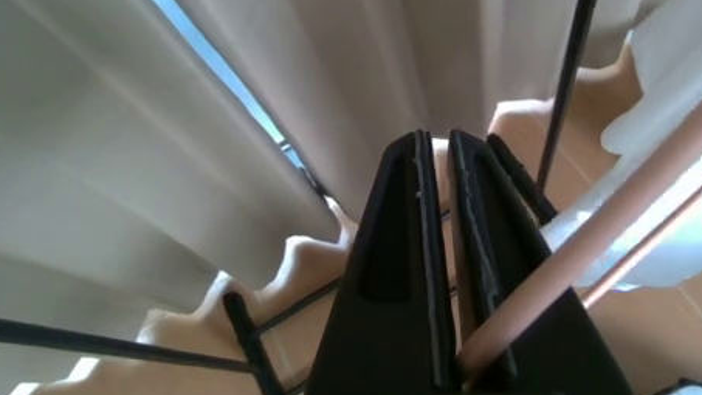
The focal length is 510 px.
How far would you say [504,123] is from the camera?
124.8cm

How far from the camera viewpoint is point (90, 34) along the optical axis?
21.81 inches

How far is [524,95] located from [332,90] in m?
0.577

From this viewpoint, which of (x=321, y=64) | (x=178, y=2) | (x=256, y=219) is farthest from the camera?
(x=256, y=219)

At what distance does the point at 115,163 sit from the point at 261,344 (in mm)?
627

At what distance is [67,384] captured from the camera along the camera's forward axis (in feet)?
4.266

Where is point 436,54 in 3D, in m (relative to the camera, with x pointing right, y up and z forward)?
(0.148, 0.248, 0.855)

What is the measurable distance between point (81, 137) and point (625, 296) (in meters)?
1.033

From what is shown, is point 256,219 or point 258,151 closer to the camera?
point 258,151

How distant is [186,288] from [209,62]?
2.163ft

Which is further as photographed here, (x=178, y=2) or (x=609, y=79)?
(x=609, y=79)

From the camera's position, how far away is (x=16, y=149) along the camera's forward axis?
0.610 m

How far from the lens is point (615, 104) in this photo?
3.806 ft

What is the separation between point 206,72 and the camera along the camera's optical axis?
0.643 m

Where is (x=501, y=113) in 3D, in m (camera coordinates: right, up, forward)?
(0.385, 0.215, 1.253)

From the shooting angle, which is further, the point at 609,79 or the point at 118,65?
the point at 609,79

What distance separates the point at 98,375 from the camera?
1287 mm

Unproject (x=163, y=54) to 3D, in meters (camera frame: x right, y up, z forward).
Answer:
(-0.217, 0.167, 0.603)

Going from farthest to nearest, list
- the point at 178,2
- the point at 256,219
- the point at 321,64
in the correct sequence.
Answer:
the point at 256,219 → the point at 321,64 → the point at 178,2

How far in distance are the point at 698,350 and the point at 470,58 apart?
29.26 inches

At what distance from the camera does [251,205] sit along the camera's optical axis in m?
1.019

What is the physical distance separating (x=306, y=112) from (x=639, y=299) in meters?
0.797

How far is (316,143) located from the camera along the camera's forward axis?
2.912 ft
